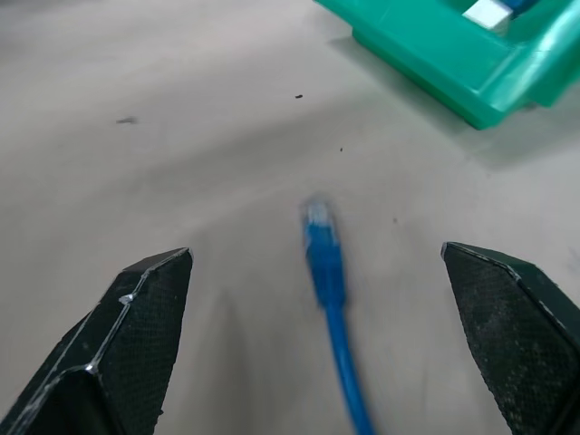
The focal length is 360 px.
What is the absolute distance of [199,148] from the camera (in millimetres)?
163

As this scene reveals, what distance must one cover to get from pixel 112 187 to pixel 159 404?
0.101 metres

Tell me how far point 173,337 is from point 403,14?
6.58 inches

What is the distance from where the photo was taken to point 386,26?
0.171 m

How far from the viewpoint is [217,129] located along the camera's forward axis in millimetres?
171

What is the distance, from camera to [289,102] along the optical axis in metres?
0.182

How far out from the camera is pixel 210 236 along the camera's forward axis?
13.5cm

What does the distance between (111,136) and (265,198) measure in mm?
81

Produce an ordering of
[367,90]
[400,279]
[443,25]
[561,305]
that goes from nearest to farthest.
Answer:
[561,305], [400,279], [443,25], [367,90]

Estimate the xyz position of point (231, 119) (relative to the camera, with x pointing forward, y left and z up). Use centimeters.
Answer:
(17.5, 2.7, 4.8)

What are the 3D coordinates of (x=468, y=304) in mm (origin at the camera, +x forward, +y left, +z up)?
(88, -45, -22)

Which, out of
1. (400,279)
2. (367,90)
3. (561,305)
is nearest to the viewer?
(561,305)

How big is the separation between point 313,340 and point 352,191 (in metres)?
0.065

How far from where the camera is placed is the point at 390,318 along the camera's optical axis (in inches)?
4.55

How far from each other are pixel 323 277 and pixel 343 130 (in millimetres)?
81

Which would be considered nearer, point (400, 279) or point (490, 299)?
point (490, 299)

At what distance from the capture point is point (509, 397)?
7.1 centimetres

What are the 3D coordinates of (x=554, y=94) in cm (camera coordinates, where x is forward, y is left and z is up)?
(15.3, -11.6, 5.3)

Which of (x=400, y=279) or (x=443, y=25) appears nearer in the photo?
(x=400, y=279)

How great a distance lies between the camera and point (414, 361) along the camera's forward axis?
0.352 ft

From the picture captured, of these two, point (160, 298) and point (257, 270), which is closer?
point (160, 298)

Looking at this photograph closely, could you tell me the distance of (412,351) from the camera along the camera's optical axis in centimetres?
10.9
